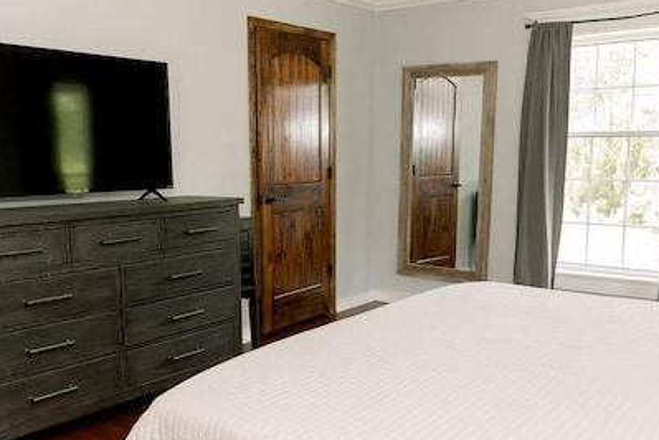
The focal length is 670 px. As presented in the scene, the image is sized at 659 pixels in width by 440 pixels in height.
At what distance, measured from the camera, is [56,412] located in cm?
300

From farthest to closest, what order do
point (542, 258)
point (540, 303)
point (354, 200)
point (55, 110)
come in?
point (354, 200), point (542, 258), point (55, 110), point (540, 303)

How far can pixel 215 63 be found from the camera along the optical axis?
431 cm

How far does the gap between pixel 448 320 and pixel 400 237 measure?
10.4ft

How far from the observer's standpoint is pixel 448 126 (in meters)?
5.26

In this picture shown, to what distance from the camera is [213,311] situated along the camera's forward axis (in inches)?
146

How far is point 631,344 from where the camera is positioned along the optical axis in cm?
212

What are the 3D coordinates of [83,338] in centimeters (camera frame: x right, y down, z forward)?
(-113, 54, 309)

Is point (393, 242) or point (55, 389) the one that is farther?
point (393, 242)

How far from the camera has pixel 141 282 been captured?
3.31 metres

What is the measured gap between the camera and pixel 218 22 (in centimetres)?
431

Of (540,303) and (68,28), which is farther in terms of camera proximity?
(68,28)

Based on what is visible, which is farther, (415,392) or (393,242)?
(393,242)

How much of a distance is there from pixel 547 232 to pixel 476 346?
2.81 meters

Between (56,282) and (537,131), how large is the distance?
328cm

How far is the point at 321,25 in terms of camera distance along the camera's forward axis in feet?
16.6

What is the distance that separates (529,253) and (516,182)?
1.77ft

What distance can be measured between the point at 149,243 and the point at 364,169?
2.65 m

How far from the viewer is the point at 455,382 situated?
1.76 meters

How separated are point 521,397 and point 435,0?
416 cm

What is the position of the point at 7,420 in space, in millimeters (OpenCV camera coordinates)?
(-1357, 847, 2823)

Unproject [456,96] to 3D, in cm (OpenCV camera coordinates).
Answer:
(97, -94, 519)

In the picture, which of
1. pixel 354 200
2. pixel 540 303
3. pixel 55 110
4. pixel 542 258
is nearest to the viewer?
pixel 540 303
